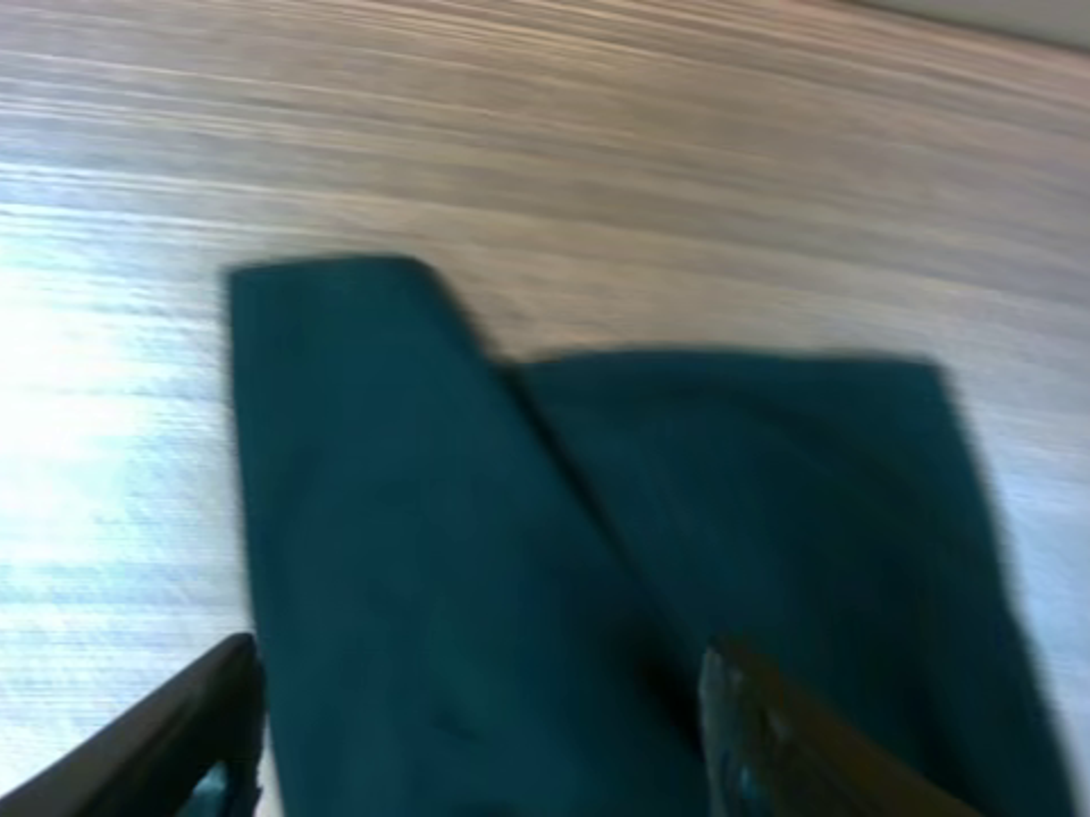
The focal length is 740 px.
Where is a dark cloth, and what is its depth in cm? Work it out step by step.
Position in the image: (525, 523)
Edges: (248, 536), (993, 536)
Apparent size = 993 - 248 = 745 px
Physical size ~ 27.1 cm
Depth = focal length * physical size / apparent size = 740 * 27.1 / 745 = 26.9 cm
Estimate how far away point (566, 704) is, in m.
0.249
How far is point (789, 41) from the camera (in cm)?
27.3
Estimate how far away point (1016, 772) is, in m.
0.271
